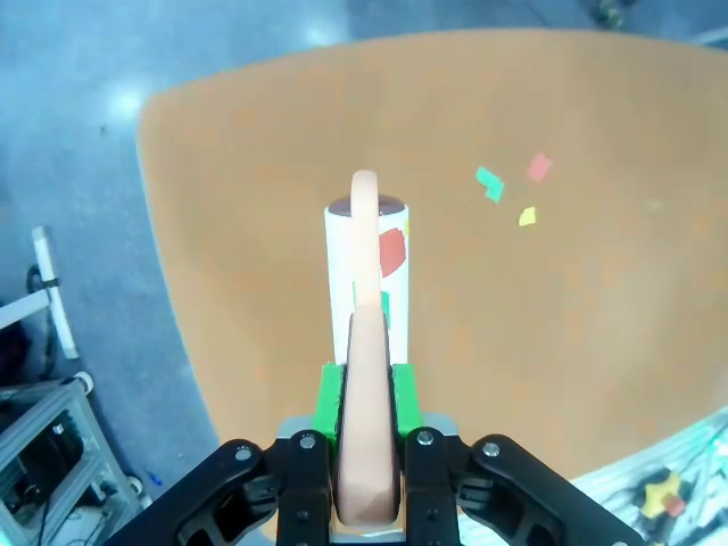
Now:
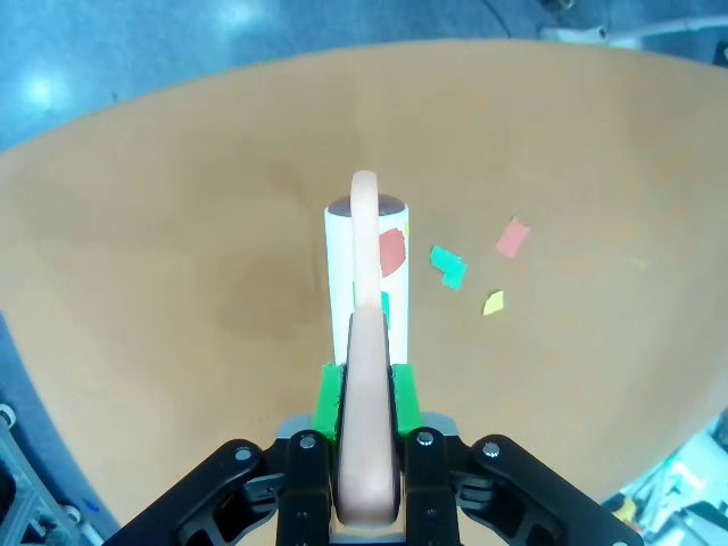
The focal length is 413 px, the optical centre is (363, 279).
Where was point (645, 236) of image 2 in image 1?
[656, 179]
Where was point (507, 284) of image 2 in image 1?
[538, 202]
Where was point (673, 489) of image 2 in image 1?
[719, 472]
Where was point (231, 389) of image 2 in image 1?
[325, 268]
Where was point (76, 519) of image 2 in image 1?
[138, 490]
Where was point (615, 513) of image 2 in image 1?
[660, 485]
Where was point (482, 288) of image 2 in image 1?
[517, 203]
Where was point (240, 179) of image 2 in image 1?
[343, 113]
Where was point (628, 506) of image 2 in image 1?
[673, 480]
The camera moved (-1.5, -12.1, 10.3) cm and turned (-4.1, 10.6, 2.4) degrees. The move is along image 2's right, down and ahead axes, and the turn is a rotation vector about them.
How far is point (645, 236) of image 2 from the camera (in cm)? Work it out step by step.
Same point in image 1: (656, 179)
Lens distortion: too large to triangulate
Depth ≈ 35.1 cm
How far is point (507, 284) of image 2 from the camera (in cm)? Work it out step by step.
Same point in image 1: (538, 202)
Lens distortion: too large to triangulate
Depth ≈ 32.7 cm
